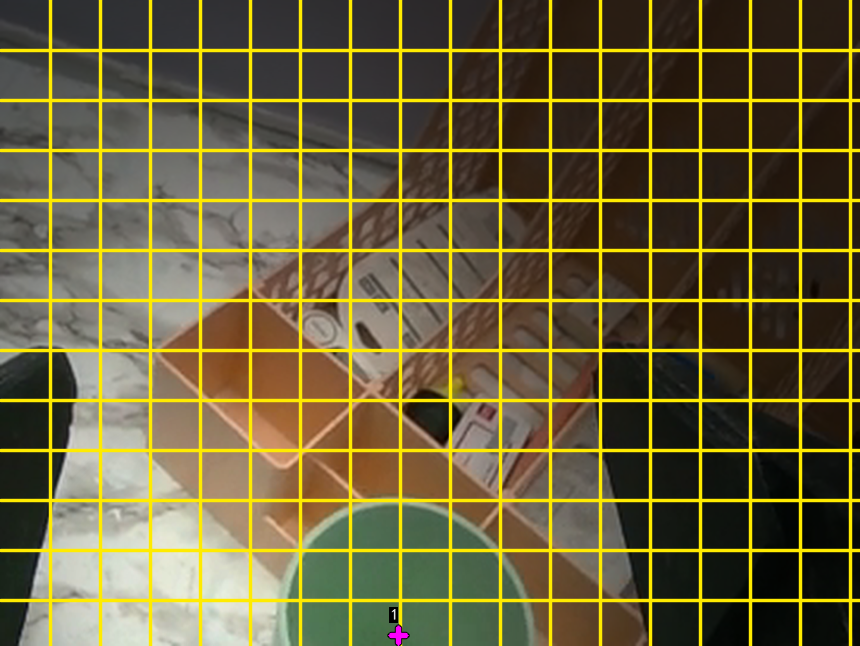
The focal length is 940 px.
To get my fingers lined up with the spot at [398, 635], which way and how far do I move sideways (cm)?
1.7 centimetres right.
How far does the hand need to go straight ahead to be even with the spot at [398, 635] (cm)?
I'd say 4.0 centimetres.
